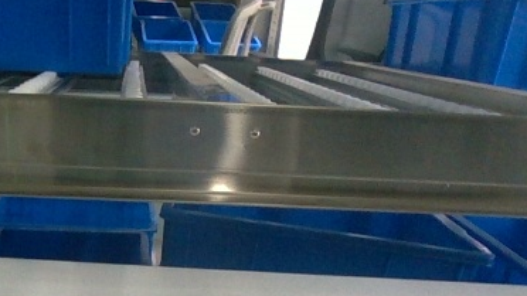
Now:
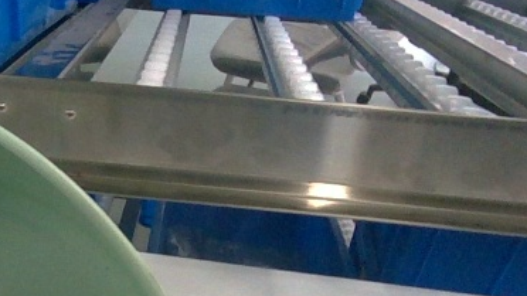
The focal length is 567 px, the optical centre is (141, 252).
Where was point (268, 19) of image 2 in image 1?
[45, 73]
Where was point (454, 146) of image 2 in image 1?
[77, 121]
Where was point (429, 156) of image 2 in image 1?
[61, 131]
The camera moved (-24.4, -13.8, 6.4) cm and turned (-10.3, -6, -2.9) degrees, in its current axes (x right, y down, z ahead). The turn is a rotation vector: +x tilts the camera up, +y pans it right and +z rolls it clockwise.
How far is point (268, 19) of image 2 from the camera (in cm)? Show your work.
Same point in image 1: (45, 73)
Lens distortion: small
Without the rotation = (45, 73) rotated by (10.3, 6, 2.9) degrees = (113, -48)
Disparity in x = 113 − 268 = -155 px
Pixels from centre = 113 − 141 = -28 px
Depth = (focal length × move right − pixels from centre × move ahead) / disparity = (567 × (-24.4) − (-28) × 6.4) / (-155) = (-13834.8 − (-179.2)) / (-155) = -13655.6 / (-155) = 88.1 cm
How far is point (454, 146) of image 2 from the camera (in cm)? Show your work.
Same point in image 1: (77, 121)
Lens distortion: small
Without the rotation = (77, 121) rotated by (10.3, 6, 2.9) degrees = (144, 7)
Disparity in x = 144 − 454 = -310 px
Pixels from centre = 144 − 141 = 3 px
Depth = (focal length × move right − pixels from centre × move ahead) / disparity = (567 × (-24.4) − 3 × 6.4) / (-310) = (-13834.8 − 19.2) / (-310) = -13854 / (-310) = 44.7 cm
